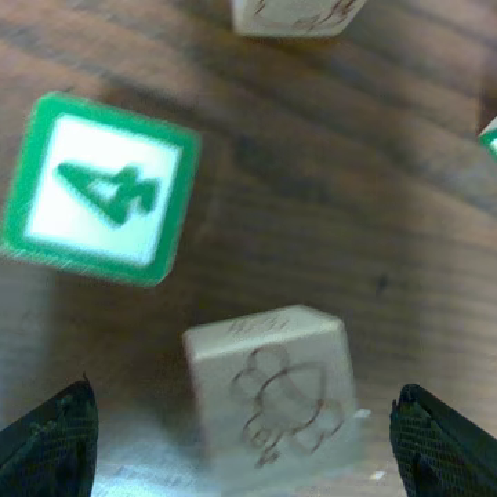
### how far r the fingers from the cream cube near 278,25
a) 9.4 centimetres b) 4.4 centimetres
a)

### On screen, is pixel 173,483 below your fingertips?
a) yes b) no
a)

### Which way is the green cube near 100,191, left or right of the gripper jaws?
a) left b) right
a)

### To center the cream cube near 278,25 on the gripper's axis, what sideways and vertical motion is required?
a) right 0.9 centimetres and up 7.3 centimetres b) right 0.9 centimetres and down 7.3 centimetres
a)

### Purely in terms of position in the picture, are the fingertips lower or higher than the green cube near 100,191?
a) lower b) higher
a)

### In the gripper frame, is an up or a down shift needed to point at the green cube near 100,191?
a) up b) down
a)

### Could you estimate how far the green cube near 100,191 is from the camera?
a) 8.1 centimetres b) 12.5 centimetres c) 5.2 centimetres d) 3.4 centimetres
a)

